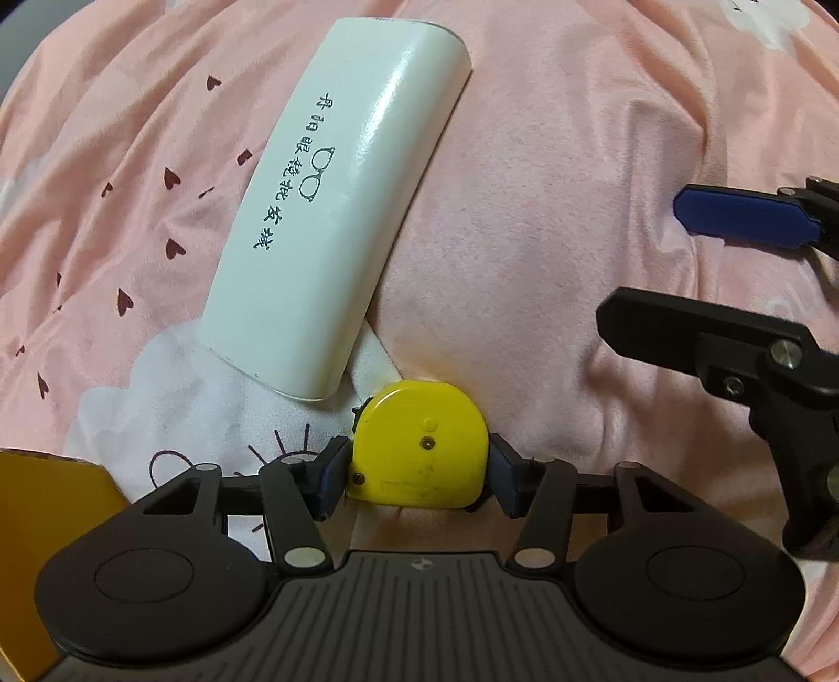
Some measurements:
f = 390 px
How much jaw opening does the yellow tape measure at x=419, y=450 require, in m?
0.045 m.
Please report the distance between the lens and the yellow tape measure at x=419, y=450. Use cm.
12.6 cm.
